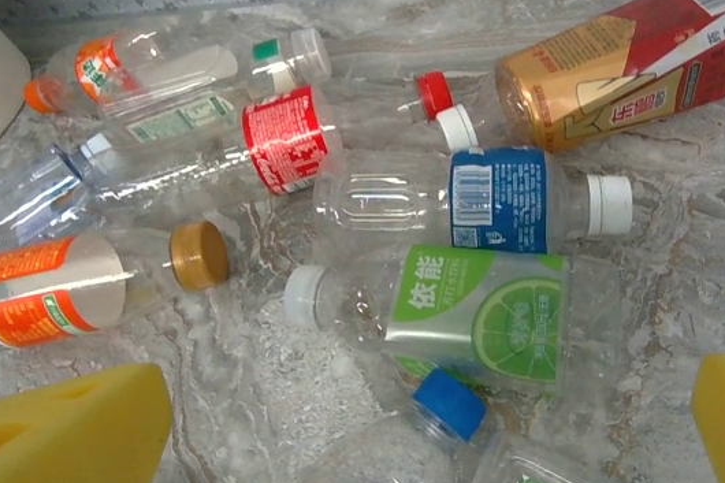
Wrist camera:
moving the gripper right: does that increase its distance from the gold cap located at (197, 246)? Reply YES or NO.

YES

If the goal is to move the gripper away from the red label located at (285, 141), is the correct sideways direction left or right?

right

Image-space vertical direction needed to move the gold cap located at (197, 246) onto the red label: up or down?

up

